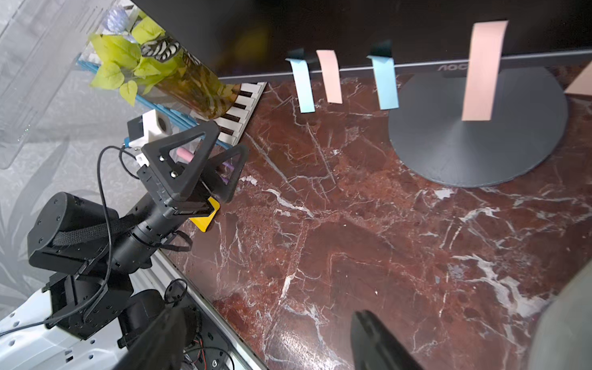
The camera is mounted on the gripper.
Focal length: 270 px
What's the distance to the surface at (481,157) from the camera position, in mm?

Depth: 382 millimetres.

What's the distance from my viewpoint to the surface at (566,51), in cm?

The depth is 22.0 centimetres.

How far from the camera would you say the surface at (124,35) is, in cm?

Roughly 42.4 centimetres.

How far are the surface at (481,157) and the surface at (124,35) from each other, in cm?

approx 57.8 centimetres

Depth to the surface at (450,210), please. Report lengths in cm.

About 39.2 centimetres.

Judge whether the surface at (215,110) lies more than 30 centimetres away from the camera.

Yes

